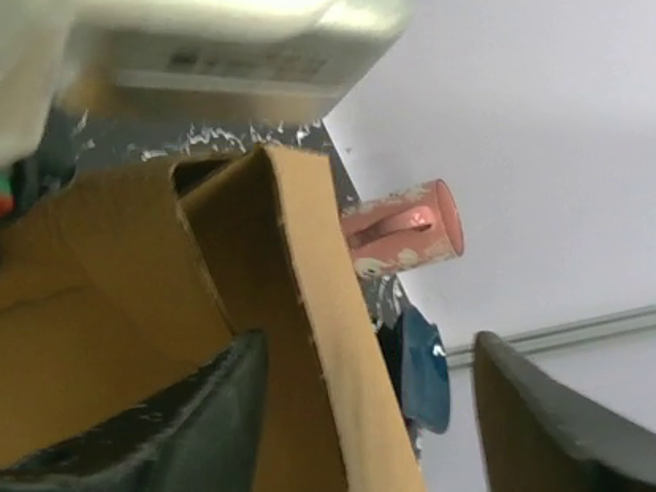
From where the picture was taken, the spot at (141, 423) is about 9.2 cm away.
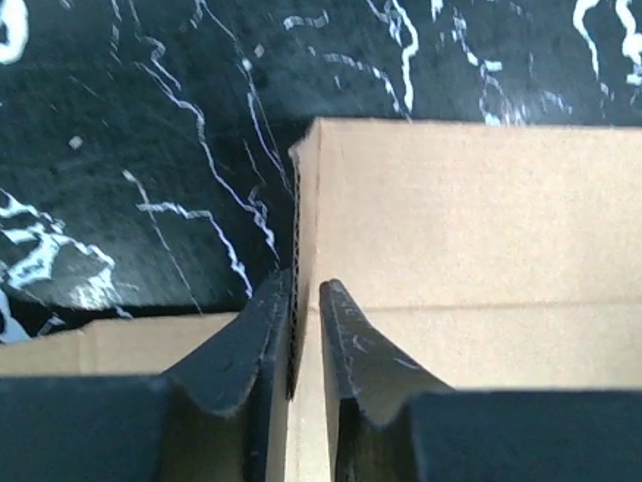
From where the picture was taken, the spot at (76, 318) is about 17.1 cm away.
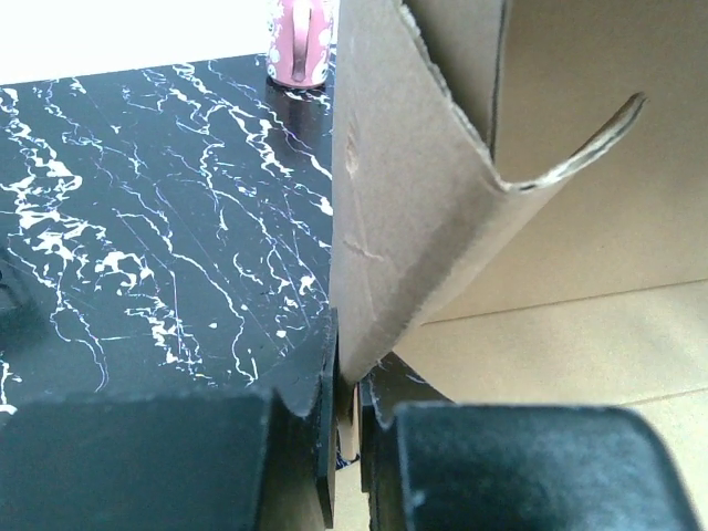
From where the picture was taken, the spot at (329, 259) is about 37.5 cm away.
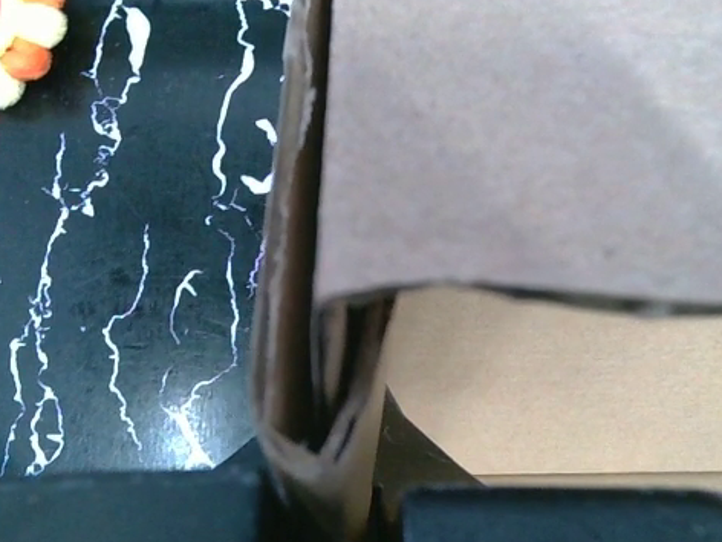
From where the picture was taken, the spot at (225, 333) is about 21.6 cm away.
